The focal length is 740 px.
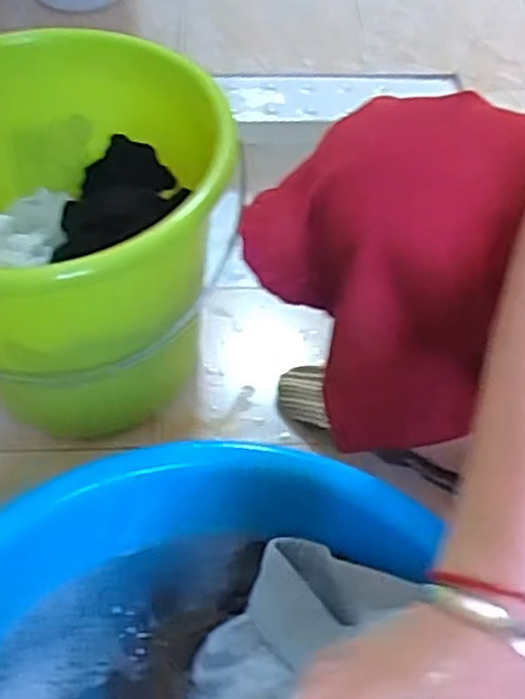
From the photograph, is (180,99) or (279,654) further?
(180,99)

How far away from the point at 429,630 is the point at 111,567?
0.386 m

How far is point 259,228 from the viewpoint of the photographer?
0.420 metres

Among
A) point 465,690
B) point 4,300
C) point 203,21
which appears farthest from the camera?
point 203,21

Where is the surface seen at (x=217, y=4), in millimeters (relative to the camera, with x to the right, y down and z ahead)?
(-79, -601, 1236)

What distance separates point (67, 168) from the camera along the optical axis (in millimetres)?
782

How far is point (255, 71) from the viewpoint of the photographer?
1.159 meters

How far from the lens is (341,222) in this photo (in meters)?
0.372

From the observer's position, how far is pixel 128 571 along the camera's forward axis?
2.026ft

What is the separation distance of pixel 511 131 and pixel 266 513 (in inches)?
14.80

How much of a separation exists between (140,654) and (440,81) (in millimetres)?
929

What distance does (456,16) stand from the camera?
120.9 cm

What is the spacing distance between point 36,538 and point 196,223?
0.869 ft

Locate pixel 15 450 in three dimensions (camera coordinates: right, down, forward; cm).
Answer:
(-24.8, 10.0, 76.8)

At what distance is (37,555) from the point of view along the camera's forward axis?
0.589m

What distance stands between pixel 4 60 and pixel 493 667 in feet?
1.998

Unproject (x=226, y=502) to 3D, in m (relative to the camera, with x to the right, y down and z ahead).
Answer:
(-0.028, 0.120, 0.604)

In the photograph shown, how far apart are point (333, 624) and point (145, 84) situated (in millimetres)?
525

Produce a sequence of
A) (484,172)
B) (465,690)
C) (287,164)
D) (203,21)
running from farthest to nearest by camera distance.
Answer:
(203,21)
(287,164)
(484,172)
(465,690)

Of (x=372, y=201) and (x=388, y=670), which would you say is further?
(x=372, y=201)

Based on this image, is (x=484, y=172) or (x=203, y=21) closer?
(x=484, y=172)

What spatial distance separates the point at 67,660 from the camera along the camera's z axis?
0.587 m

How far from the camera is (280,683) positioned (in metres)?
0.422
